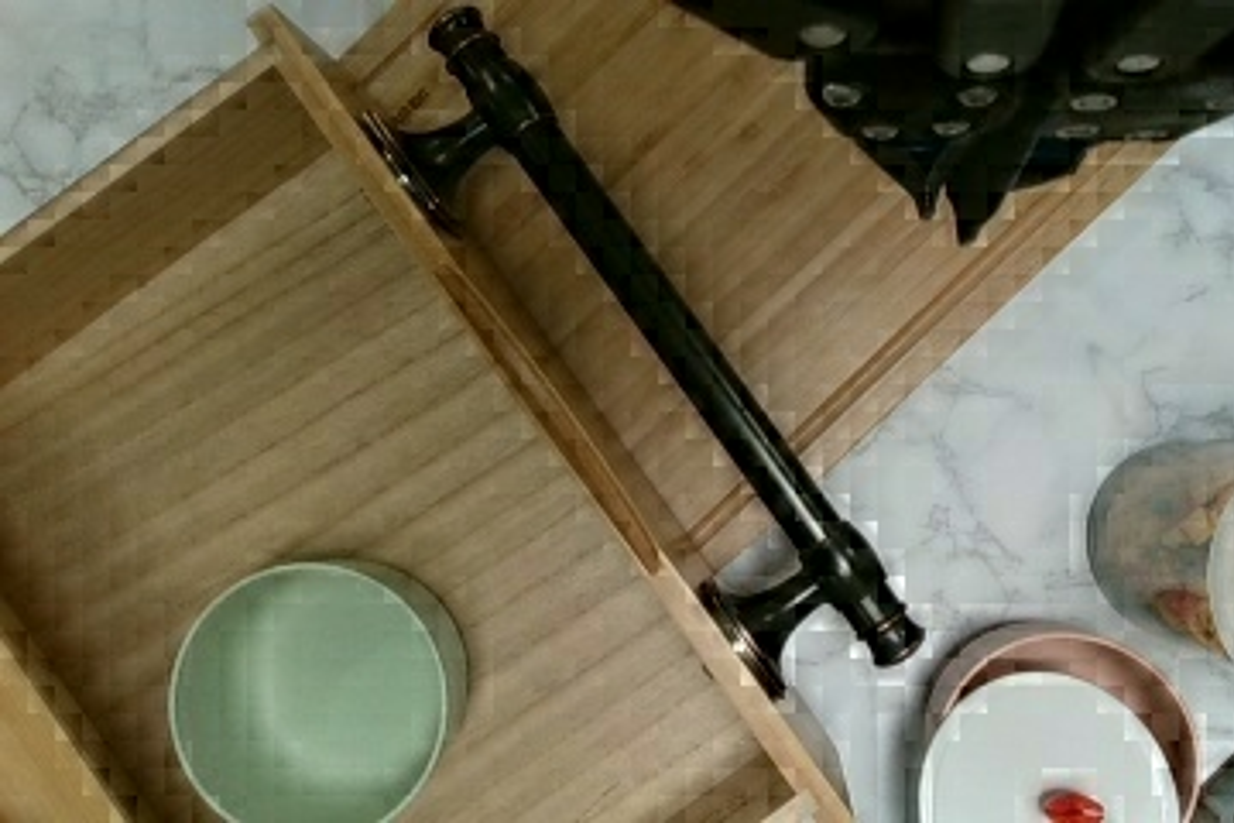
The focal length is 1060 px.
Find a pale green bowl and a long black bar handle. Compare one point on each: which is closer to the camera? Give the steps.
Pale green bowl: pixel (317, 697), depth: about 46.8 cm
Long black bar handle: pixel (670, 344), depth: about 41.7 cm
Compare the depths: 41.7 < 46.8
Closer: long black bar handle
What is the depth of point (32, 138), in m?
0.50
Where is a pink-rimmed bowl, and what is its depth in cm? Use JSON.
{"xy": [1160, 718], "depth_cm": 46.7}
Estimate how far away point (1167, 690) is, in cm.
45.5
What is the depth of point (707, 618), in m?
0.39
